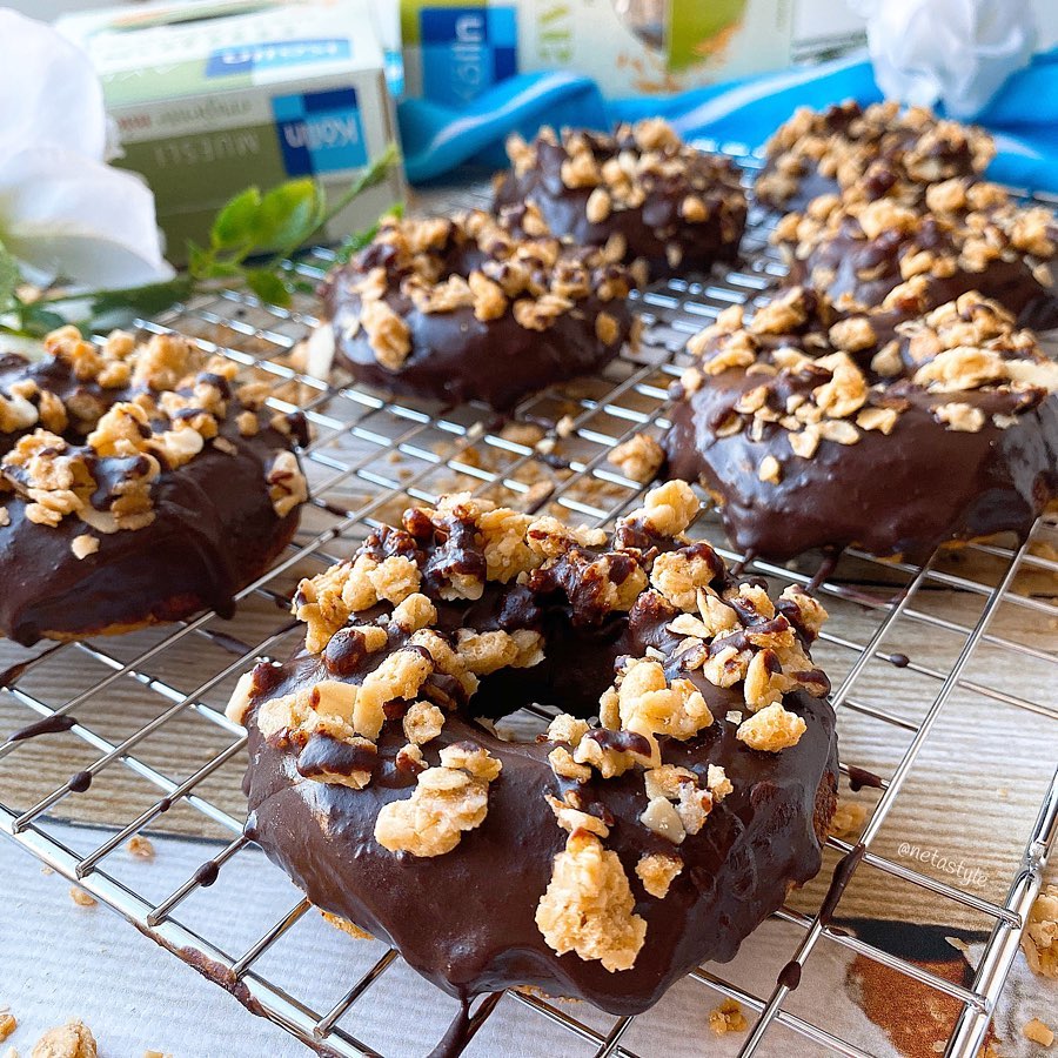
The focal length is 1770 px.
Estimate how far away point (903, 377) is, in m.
0.295
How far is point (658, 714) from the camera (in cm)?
21.3
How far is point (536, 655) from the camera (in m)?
0.238
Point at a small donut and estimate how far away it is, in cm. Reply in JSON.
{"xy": [571, 797], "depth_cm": 20.6}
